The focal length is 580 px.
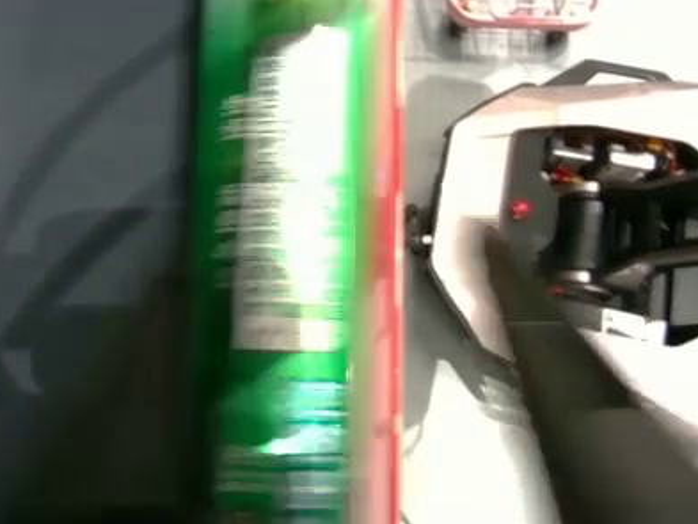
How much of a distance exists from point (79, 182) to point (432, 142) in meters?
1.05

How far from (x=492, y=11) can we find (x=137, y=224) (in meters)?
1.09

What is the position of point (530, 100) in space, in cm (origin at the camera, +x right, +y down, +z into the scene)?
(27.1, -24.3, 89.5)

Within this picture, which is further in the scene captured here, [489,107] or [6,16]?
[489,107]

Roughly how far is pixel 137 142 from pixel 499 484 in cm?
103.0

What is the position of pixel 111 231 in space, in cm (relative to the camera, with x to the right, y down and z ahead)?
(-6.1, -0.8, 14.5)

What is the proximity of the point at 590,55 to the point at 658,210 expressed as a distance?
0.42m

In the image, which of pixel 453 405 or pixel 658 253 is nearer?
pixel 658 253

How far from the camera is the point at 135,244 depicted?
14.5cm

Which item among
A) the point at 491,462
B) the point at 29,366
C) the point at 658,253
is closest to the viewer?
the point at 29,366

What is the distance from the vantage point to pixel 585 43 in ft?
3.67

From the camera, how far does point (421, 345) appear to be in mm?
1057

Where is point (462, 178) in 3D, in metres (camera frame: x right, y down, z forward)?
(0.163, -0.121, 0.858)

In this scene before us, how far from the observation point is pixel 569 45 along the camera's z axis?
3.705ft

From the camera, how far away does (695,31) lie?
114.0 centimetres

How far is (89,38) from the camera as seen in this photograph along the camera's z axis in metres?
0.15

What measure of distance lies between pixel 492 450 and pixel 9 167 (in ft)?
3.36

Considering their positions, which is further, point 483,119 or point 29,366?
point 483,119

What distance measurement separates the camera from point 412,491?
100.7cm

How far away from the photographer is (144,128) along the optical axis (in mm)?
150

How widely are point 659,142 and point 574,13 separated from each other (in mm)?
318

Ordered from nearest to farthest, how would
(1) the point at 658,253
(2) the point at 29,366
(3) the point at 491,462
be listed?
(2) the point at 29,366
(1) the point at 658,253
(3) the point at 491,462

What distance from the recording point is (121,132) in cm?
14.9
